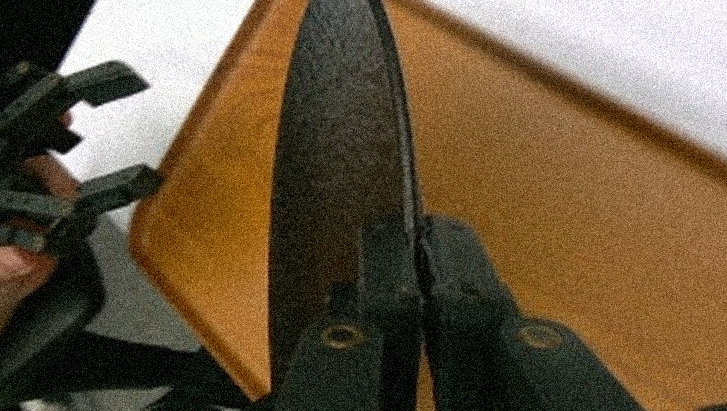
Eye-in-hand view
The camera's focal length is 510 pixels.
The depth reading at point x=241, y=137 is 373 mm.
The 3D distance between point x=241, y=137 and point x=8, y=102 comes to 139 mm.
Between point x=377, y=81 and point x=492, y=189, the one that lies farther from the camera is point x=492, y=189.
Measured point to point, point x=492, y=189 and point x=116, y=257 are 1142 mm apart.
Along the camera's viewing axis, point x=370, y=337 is 70 mm out.
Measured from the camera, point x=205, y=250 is 372 mm away.
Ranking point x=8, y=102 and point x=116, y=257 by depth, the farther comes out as point x=116, y=257.
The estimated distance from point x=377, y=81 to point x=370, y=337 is 75 mm.
